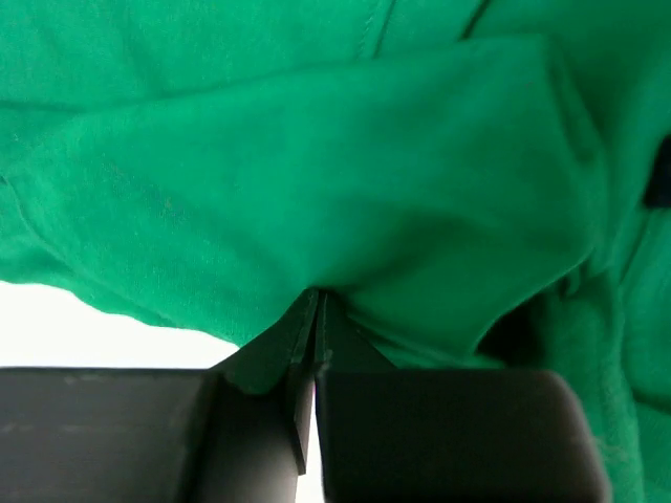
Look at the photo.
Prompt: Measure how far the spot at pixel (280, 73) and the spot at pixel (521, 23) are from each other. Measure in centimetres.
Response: The 3D distance between the spot at pixel (280, 73) and the spot at pixel (521, 23) comes to 6.4cm.

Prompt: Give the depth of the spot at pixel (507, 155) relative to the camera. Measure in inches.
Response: The estimated depth of the spot at pixel (507, 155) from the camera is 4.1in.

